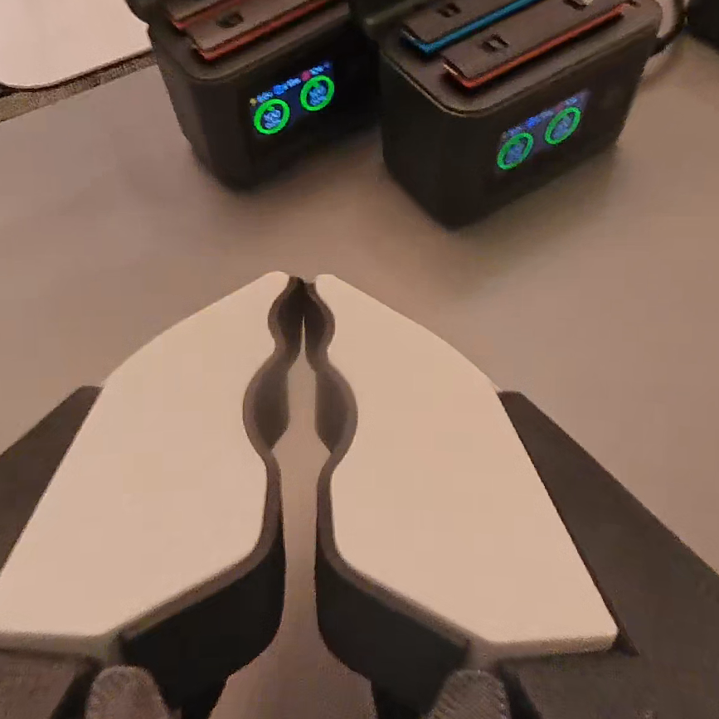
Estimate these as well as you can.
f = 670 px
What's the distance from my viewpoint to pixel (43, 300)? Use a full sentence.
From the viewpoint of this photo, pixel (43, 300) is 21.9 centimetres away.
Compared with pixel (276, 643), is pixel (478, 415) closer to the camera?
Yes
camera to pixel (707, 131) distance pls
Use a full sentence.
From where the picture was taken, pixel (707, 131) is about 23.8 centimetres away.
Let me check the distance from pixel (43, 300) to pixel (276, 643). Use a full sentence.
The Euclidean distance from pixel (43, 300) to pixel (276, 643) measures 13.6 centimetres.
What's the spatial distance between pixel (226, 194) and pixel (707, 131)? Use a full sentence.
The real-world distance between pixel (226, 194) and pixel (707, 131) is approximately 16.9 centimetres.
